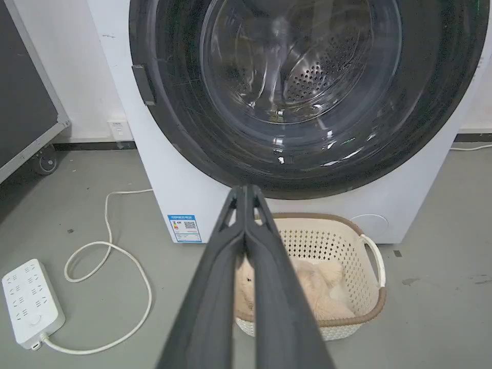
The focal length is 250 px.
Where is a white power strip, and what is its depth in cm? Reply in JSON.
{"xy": [32, 301], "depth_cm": 58.5}
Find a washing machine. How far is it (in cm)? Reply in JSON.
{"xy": [296, 96], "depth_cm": 45.7}
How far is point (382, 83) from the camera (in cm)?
40.3
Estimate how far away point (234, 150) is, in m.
0.454
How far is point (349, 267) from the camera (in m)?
0.574
